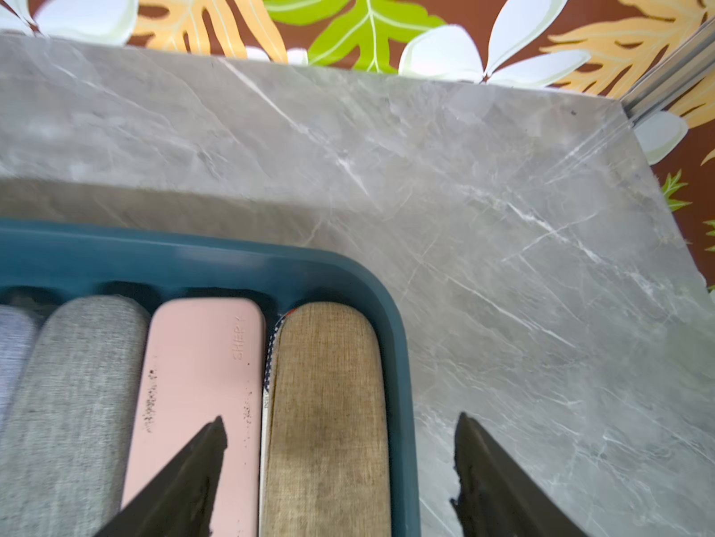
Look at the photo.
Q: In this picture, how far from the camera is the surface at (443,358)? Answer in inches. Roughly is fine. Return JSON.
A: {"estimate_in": 10}
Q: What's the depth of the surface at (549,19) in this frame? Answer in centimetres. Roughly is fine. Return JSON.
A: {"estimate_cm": 34}
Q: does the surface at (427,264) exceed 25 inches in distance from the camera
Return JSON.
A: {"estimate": false}
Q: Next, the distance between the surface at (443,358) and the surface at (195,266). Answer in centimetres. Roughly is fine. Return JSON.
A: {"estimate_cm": 20}
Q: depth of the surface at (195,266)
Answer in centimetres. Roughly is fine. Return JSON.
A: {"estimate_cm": 18}
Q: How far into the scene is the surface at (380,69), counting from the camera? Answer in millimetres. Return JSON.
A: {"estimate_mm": 369}
